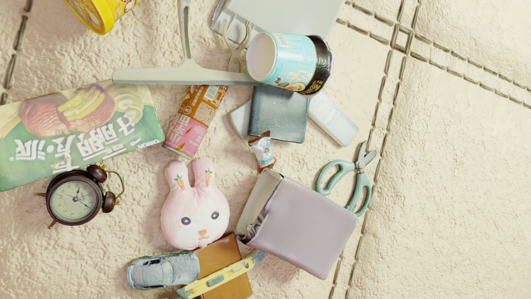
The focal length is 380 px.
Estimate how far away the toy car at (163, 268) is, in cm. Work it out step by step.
Edges: (126, 275), (199, 267)
Physical size ~ 12.4 cm
Size in pixels = sqrt((199 - 126)**2 + (275 - 267)**2) = 73 px
Distance = focal length * physical size / size in pixels = 380 * 12.4 / 73 = 64.5 cm
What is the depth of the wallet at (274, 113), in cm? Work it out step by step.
Edges: (250, 109), (307, 117)
Physical size ~ 10.7 cm
Size in pixels = sqrt((307 - 250)**2 + (117 - 109)**2) = 58 px
Distance = focal length * physical size / size in pixels = 380 * 10.7 / 58 = 70.1 cm
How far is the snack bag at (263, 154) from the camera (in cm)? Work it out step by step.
Edges: (258, 136), (270, 168)
Physical size ~ 6.2 cm
Size in pixels = sqrt((270 - 258)**2 + (168 - 136)**2) = 34 px
Distance = focal length * physical size / size in pixels = 380 * 6.2 / 34 = 69.3 cm
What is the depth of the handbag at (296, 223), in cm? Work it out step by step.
Edges: (246, 201), (343, 249)
Physical size ~ 20.3 cm
Size in pixels = sqrt((343 - 246)**2 + (249 - 201)**2) = 108 px
Distance = focal length * physical size / size in pixels = 380 * 20.3 / 108 = 71.4 cm
